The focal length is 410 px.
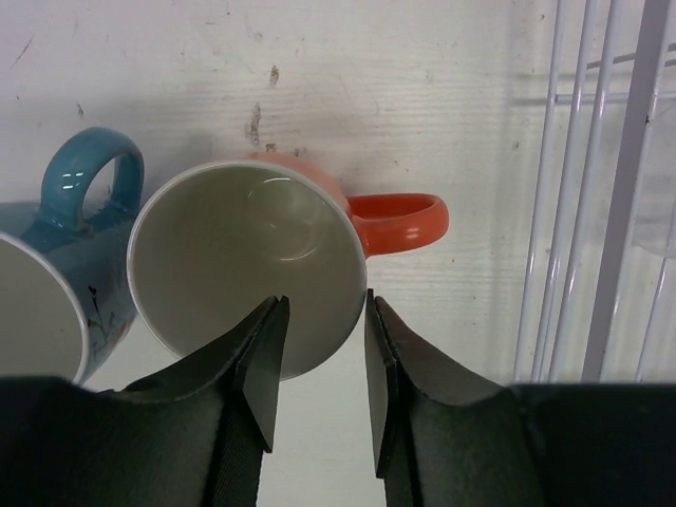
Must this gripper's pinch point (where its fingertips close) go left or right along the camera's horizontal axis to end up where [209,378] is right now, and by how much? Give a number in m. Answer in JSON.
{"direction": "left", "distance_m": 0.017}

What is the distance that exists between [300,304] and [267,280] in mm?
29

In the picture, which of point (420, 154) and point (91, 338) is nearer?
point (91, 338)

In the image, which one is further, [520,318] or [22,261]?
[520,318]

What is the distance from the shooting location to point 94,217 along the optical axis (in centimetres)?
18.2

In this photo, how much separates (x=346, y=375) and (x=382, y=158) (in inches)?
5.46

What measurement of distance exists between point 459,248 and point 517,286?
4.4 cm

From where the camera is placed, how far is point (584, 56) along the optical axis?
208mm

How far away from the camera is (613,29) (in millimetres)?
204

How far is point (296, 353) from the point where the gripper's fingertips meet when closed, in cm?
1.7

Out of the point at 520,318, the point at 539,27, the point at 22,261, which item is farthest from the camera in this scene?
the point at 520,318

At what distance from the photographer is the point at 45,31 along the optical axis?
0.207 meters

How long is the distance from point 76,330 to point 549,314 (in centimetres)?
24.7

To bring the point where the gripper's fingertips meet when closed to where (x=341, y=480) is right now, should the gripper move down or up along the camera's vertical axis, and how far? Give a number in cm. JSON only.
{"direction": "down", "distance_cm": 13.7}

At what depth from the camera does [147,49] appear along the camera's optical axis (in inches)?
8.23

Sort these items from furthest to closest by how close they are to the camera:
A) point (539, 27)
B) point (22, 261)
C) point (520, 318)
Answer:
point (520, 318) → point (539, 27) → point (22, 261)

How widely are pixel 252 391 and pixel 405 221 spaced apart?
0.079 metres

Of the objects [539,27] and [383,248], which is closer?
[383,248]

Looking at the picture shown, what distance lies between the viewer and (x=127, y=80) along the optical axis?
0.214m

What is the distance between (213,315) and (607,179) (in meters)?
0.219

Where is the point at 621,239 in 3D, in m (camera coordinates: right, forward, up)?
(0.083, 0.122, 0.005)

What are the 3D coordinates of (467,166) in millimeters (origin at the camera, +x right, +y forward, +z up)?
(67, 226, 50)

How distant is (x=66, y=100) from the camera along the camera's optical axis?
217 mm

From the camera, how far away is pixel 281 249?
0.217 meters

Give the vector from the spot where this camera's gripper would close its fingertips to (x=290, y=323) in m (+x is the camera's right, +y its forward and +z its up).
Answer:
(-0.015, 0.026, -0.004)

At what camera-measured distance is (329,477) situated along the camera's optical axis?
11.59 inches

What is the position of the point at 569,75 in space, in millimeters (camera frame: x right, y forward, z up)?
(117, 211, 94)
